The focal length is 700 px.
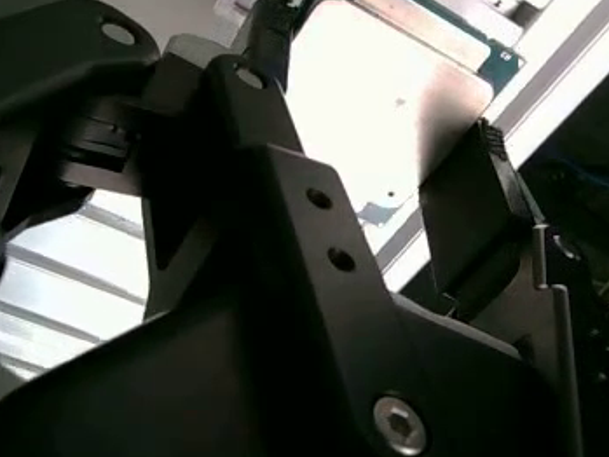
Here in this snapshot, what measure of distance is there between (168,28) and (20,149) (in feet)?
0.49

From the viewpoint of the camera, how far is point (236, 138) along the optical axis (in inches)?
3.83

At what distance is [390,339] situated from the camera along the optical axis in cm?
7.7

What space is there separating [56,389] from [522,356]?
0.224 ft

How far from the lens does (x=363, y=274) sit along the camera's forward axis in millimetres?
84

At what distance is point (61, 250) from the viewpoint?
30.7 cm

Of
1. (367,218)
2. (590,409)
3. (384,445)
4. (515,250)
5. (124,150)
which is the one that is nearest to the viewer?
(384,445)

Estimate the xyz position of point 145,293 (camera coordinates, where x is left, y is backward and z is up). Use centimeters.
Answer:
(7.4, -32.7, -3.1)

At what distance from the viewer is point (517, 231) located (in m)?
0.13

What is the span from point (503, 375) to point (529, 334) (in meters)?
0.01

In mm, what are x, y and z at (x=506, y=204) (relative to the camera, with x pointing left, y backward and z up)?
(-40, -136, 5)

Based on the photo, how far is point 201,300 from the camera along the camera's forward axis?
0.08 metres

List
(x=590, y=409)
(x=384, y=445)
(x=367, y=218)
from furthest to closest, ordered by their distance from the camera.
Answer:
(x=367, y=218), (x=590, y=409), (x=384, y=445)

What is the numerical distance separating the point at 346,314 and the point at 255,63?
0.06 metres

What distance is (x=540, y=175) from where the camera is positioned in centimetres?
127.0

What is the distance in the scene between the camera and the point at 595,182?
4.075 ft

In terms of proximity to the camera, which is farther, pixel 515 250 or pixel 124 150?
pixel 515 250

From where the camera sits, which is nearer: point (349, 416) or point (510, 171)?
point (349, 416)

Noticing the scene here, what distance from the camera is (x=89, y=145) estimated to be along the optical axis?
0.346 feet

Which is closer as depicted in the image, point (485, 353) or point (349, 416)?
point (349, 416)

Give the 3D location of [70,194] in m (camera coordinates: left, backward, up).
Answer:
(0.035, -0.105, 0.005)

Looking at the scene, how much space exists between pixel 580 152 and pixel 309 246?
50.28 inches
